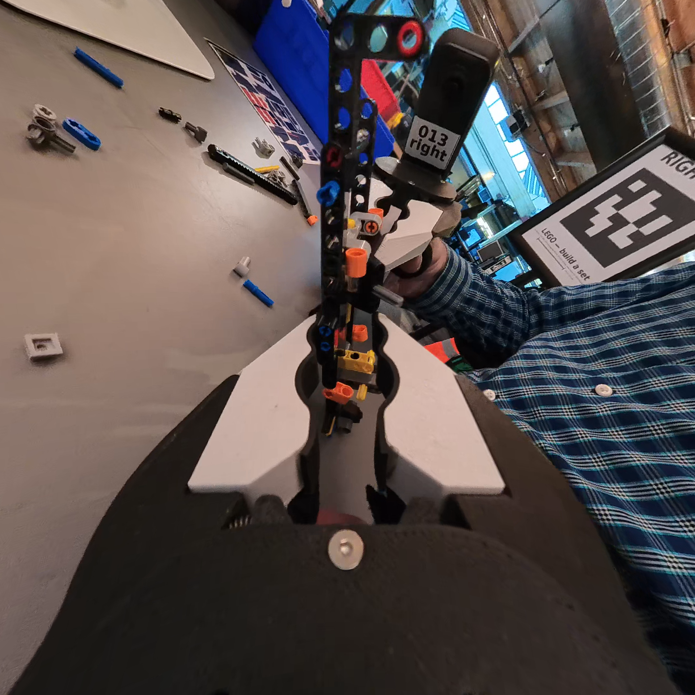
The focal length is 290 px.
how far apart the surface at <529, 13> and the black lego assembly at pixel <336, 241>
Roughly is fine.
Answer:
255 in.
Which is at less depth: the black lego assembly at pixel <336, 241> or the surface at <116, 11>?
Answer:
The black lego assembly at pixel <336, 241>.
Estimate the camera's range to the surface at <406, 184>. Roughly is fine.
Answer:
9 in.
